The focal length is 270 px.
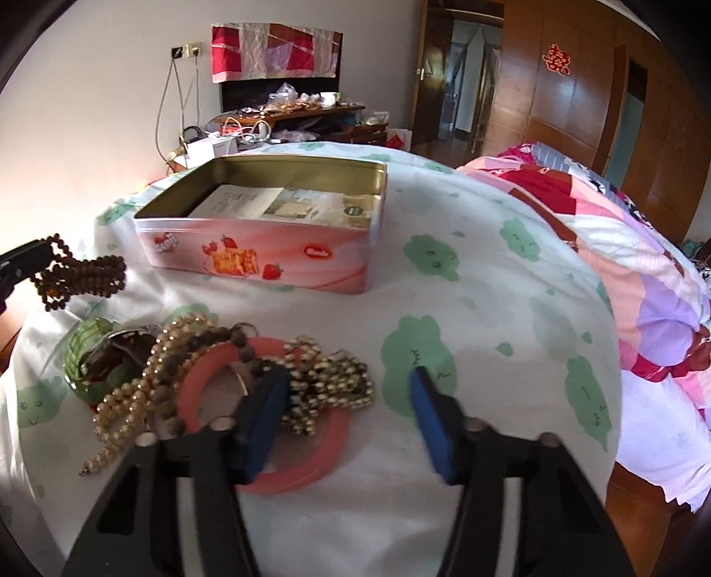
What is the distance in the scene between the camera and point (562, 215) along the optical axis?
47.2 cm

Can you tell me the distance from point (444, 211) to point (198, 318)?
25.6 cm

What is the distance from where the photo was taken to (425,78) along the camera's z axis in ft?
7.294

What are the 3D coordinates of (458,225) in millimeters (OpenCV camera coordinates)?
(113, -78, 252)

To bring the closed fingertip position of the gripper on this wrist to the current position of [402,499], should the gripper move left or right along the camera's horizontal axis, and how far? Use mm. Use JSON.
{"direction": "right", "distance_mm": 22}

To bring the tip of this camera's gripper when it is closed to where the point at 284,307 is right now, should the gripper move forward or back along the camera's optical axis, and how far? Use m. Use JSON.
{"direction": "forward", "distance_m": 0.038}

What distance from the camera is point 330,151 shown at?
38.6 cm

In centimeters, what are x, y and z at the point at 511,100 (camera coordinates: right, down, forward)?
(164.9, -203.4, 178.0)

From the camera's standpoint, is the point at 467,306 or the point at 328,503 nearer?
the point at 328,503

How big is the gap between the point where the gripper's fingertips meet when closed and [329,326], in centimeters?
3.9

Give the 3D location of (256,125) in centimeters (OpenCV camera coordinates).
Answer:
(-43.5, -84.7, 105.3)

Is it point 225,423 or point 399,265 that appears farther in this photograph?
point 399,265

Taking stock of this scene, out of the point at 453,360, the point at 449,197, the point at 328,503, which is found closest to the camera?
the point at 328,503

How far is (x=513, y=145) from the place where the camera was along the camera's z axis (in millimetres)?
2070

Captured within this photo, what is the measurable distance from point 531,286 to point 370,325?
145 millimetres

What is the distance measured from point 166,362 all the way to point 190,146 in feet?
4.102

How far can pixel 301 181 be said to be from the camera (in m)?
0.280

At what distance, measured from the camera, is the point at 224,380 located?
0.427ft

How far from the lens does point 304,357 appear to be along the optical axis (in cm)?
12.3

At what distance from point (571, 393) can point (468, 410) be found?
7.8 centimetres

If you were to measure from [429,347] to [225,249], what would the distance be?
0.144 meters

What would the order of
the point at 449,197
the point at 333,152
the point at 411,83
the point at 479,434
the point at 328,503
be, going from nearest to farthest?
the point at 479,434, the point at 328,503, the point at 449,197, the point at 333,152, the point at 411,83

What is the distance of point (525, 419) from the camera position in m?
0.114

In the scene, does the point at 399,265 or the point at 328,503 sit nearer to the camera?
the point at 328,503

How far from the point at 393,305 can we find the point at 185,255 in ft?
0.506

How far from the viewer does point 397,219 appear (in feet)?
0.828

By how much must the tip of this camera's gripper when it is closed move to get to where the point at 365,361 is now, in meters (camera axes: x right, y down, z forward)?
(0.009, -0.005, 0.014)
